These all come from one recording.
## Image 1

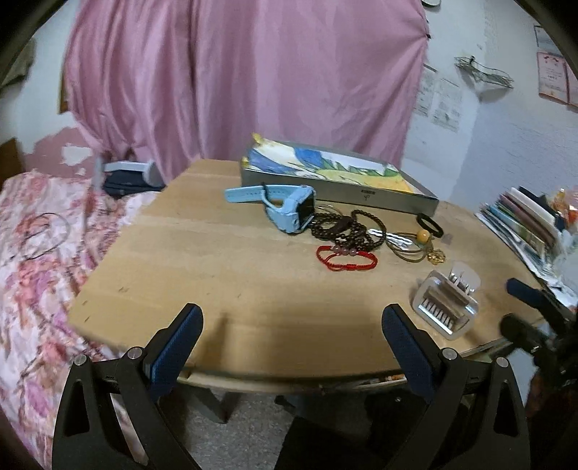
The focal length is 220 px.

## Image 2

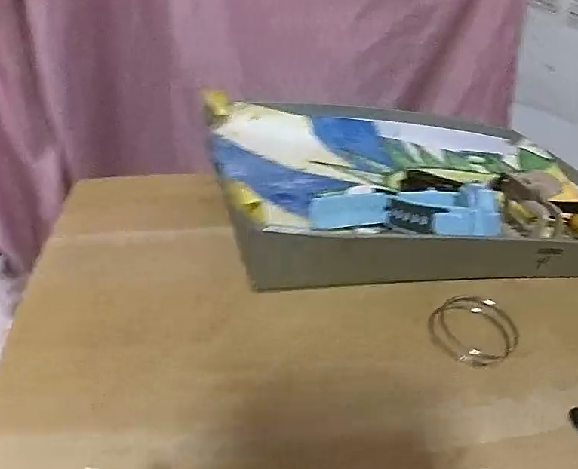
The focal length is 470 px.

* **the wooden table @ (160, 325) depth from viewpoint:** 20.2 cm.
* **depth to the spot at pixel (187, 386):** 17.2 cm.
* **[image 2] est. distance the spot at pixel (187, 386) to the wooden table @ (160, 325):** 4.0 cm.
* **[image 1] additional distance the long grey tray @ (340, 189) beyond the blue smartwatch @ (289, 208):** 9.2 cm.
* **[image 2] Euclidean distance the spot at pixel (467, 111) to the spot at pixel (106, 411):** 93.8 cm.
